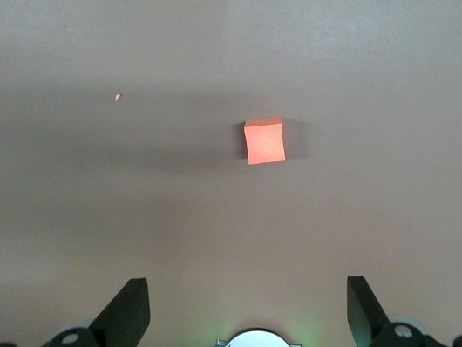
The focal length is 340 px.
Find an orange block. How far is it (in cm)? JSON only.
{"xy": [263, 132], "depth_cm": 53.6}
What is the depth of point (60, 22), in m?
0.551
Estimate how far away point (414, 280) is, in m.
0.685
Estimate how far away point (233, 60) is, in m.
0.565
